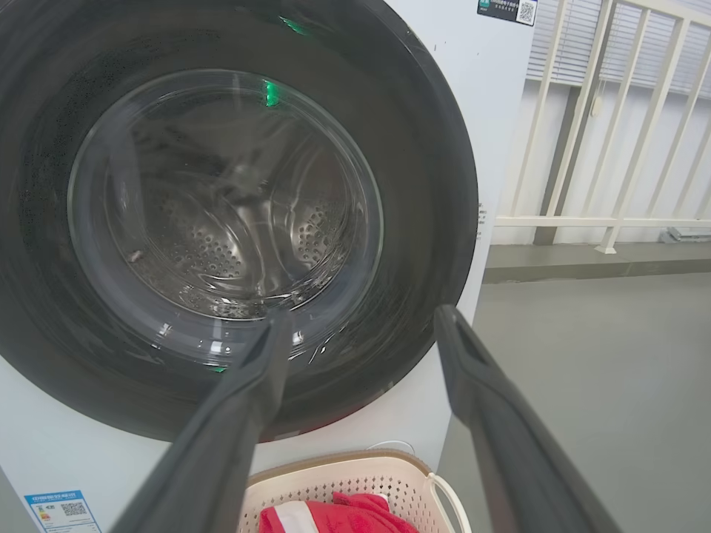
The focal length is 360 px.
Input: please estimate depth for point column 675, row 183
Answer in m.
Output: Its depth is about 1.567 metres.
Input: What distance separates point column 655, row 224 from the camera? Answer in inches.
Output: 63.1 inches or so.
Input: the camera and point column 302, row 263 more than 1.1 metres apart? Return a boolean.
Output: false
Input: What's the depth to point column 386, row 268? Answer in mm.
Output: It's roughly 418 millimetres from the lens.
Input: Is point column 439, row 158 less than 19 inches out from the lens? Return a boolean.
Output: true
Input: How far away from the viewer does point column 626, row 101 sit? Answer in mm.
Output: About 1390 millimetres from the camera.
